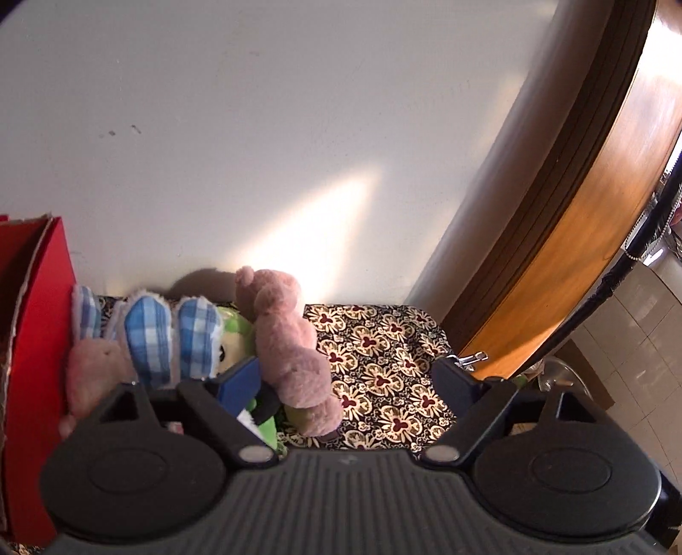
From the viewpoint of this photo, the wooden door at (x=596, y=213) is 13.3 inches away.
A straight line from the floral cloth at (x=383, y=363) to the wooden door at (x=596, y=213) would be 14.0 inches long.
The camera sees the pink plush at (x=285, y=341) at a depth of 8.1 inches.
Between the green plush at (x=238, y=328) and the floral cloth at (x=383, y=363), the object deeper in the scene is the floral cloth.
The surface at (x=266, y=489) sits 1.9 inches from the camera.
